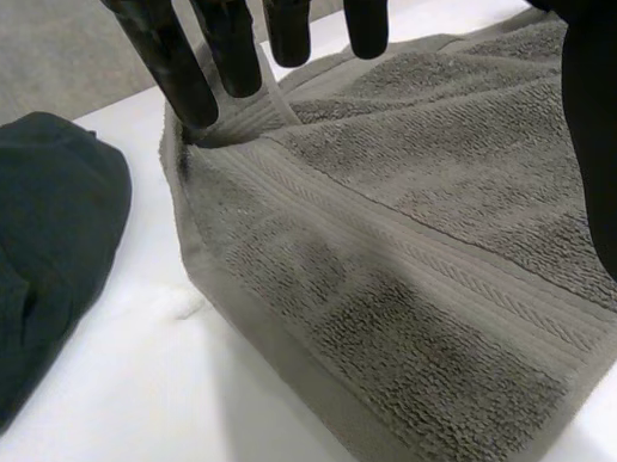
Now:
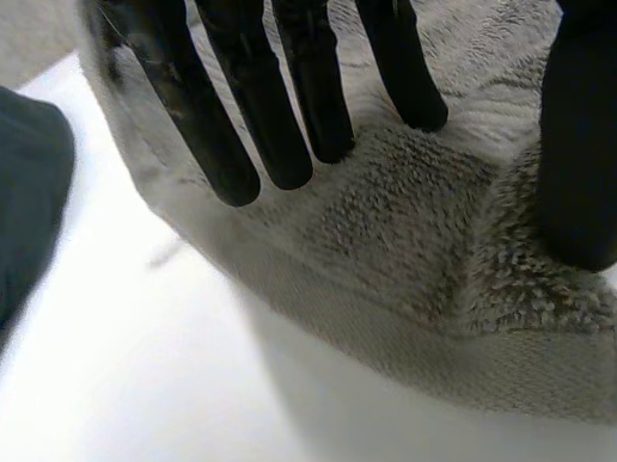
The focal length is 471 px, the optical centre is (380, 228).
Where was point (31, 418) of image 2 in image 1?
[75, 415]
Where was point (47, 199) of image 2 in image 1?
[106, 242]
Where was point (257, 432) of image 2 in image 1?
[230, 457]
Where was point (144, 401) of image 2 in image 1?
[158, 420]
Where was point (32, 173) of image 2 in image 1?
[99, 218]
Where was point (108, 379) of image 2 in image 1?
[134, 399]
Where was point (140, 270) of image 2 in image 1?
[169, 320]
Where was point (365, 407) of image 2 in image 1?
[300, 454]
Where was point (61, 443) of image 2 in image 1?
[95, 438]
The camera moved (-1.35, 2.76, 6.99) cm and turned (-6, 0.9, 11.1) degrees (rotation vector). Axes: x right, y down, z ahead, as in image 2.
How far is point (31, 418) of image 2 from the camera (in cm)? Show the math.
Same point in image 1: (75, 415)
Lens distortion: small
Corrected for the turn = (75, 415) rotated by (6, -0.9, -11.1) degrees = (113, 415)
Parallax in x = 113 - 31 = 82 px
Pixels from centre = 113 - 380 = -267 px
Depth = (focal length * move right - pixels from centre * move ahead) / parallax = (471 * (-1.35) - (-267) * 6.99) / 82 = (-635.85 - (-1866.33)) / 82 = 1230.48 / 82 = 15.0 cm
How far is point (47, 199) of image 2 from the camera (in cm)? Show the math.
Same point in image 1: (106, 242)
Lens distortion: small
Corrected for the turn = (106, 242) rotated by (6, -0.9, -11.1) degrees = (100, 246)
Parallax in x = 100 - 47 = 53 px
Pixels from centre = 100 - 380 = -280 px
Depth = (focal length * move right - pixels from centre * move ahead) / parallax = (471 * (-1.35) - (-280) * 6.99) / 53 = (-635.85 - (-1957.2)) / 53 = 1321.35 / 53 = 24.9 cm
